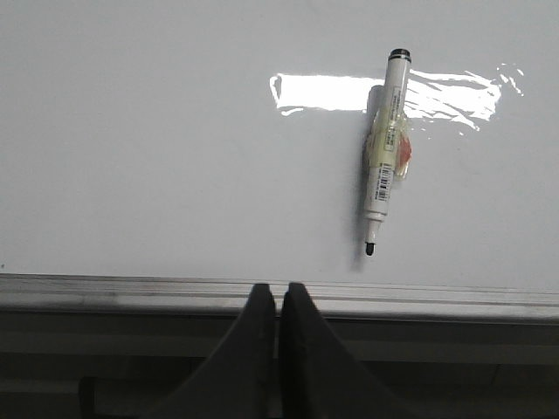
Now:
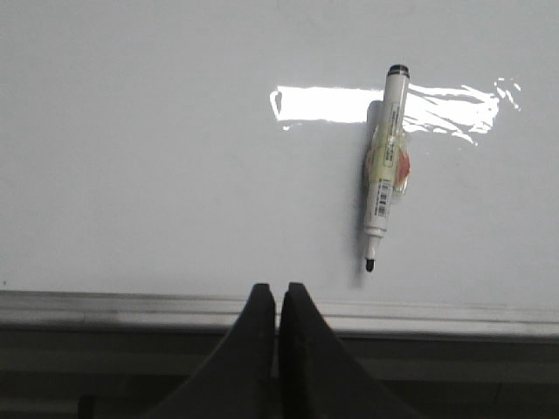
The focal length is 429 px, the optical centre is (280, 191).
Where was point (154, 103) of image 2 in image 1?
[153, 87]
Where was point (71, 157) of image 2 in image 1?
[70, 141]
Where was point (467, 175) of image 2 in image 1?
[468, 161]
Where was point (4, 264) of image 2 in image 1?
[3, 246]
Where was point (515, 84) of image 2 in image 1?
[518, 69]
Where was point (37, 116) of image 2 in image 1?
[36, 99]
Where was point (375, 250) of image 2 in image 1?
[375, 234]
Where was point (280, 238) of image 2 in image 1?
[280, 223]
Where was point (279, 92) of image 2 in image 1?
[278, 77]
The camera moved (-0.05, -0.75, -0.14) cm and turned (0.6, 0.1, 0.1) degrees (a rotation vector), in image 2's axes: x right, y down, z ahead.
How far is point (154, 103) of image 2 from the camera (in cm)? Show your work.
Match in image 1: (153, 87)
Lens distortion: small
Corrected for the turn = (153, 87) rotated by (-0.6, -0.1, -0.1) degrees = (152, 92)
Shift in y = 92 - 103 = -11 px
Pixels from centre = 92 - 191 = -99 px
Depth = (focal length × move down - pixels from centre × move ahead) / shift = (429 × (-0.75) - (-99) × (-0.14)) / (-11) = (-321.75 - 13.86) / (-11) = -335.61 / (-11) = 30.5 cm
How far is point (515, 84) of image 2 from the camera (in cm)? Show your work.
Match in image 1: (518, 69)
Lens distortion: small
Corrected for the turn = (518, 69) rotated by (-0.6, -0.1, -0.1) degrees = (516, 74)
Shift in y = 74 - 84 = -10 px
Pixels from centre = 74 - 191 = -117 px
Depth = (focal length × move down - pixels from centre × move ahead) / shift = (429 × (-0.75) - (-117) × (-0.14)) / (-10) = (-321.75 - 16.38) / (-10) = -338.13 / (-10) = 33.8 cm
